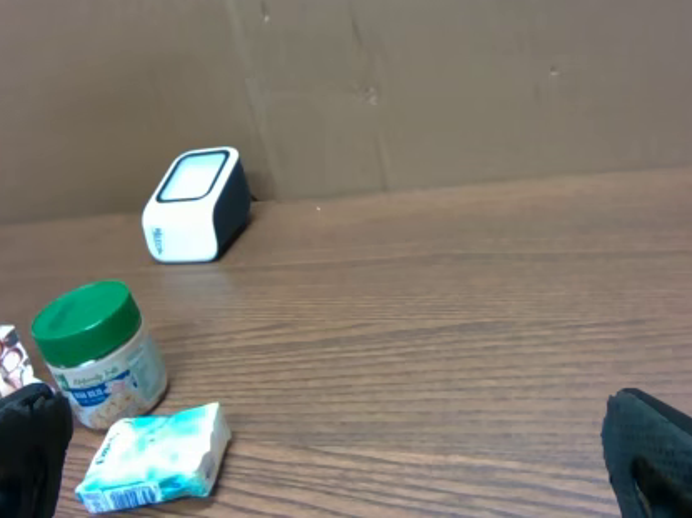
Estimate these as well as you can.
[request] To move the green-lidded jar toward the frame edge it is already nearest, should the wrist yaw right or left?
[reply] right
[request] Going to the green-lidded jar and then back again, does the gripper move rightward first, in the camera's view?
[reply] no
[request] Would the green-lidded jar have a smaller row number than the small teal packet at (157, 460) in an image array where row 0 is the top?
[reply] yes
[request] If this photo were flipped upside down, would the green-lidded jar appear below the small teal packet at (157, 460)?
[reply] yes
